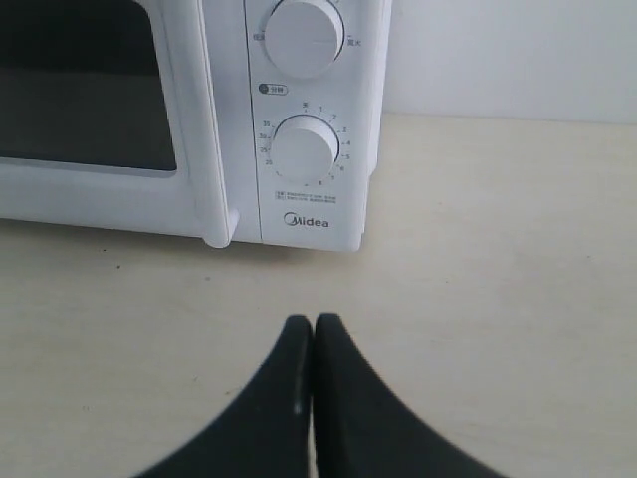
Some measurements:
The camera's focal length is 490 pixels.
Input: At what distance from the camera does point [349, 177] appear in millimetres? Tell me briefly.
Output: 351 millimetres, roughly.
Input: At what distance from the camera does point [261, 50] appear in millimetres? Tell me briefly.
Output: 305 millimetres, roughly.
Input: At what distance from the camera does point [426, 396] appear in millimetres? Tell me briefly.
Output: 303 millimetres, roughly.
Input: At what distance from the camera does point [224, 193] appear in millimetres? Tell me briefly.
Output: 344 millimetres, roughly.
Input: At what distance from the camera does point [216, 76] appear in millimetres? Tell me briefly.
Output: 319 millimetres, roughly.
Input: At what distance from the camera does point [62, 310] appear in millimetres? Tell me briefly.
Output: 366 millimetres, roughly.
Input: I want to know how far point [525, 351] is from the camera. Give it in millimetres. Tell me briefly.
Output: 332 millimetres from the camera.
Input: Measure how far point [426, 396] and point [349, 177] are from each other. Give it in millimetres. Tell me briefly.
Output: Estimated: 153 millimetres.
